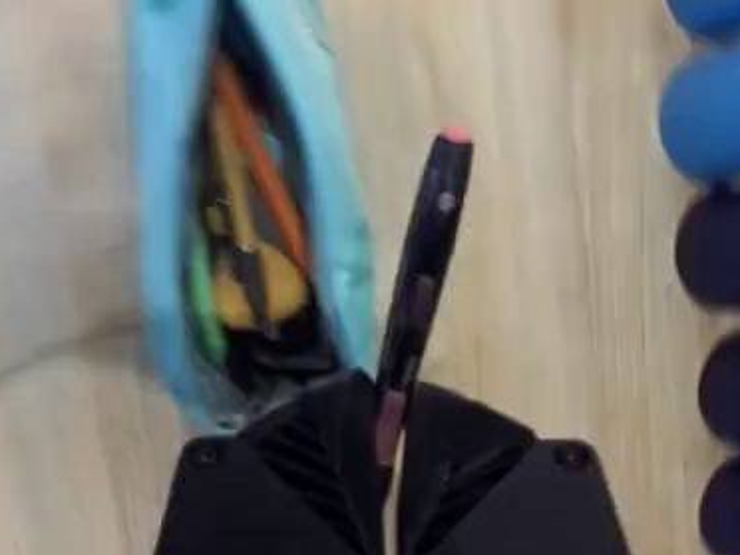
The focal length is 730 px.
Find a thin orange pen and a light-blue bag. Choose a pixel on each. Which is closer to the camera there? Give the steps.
Thin orange pen: pixel (231, 96), depth ≈ 32.0 cm
Light-blue bag: pixel (170, 62), depth ≈ 27.9 cm
Depths: 27.9 < 32.0
Closer to the camera: light-blue bag
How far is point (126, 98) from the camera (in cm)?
34.2
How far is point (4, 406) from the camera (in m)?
0.340
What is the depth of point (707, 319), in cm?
44.2
